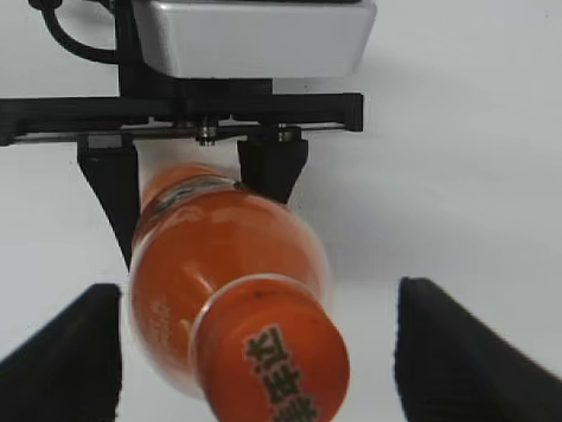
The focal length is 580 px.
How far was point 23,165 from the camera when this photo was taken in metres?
0.32

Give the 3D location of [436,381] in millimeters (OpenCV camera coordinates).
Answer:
(26, 29, 99)

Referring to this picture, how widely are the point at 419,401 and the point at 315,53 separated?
0.11 metres

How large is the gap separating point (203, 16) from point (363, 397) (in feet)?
0.93

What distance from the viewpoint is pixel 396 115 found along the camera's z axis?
1.177 ft

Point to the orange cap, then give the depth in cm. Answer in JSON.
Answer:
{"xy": [273, 373], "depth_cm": 10.9}

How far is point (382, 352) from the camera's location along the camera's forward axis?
1.229 feet

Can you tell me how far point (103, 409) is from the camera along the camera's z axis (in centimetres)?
10.7

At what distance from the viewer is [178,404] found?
13.86 inches

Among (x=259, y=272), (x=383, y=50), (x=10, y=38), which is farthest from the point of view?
(x=383, y=50)

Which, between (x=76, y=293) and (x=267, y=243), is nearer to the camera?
(x=267, y=243)

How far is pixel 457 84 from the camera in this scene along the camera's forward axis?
1.195ft

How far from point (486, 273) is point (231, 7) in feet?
0.92

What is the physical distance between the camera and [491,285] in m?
0.38

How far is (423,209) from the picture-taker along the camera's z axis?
1.212 feet

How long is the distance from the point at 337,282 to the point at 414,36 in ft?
0.52

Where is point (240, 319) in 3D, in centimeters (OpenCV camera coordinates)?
(-0.8, 2.1, 11.1)

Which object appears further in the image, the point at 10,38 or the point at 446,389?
the point at 10,38
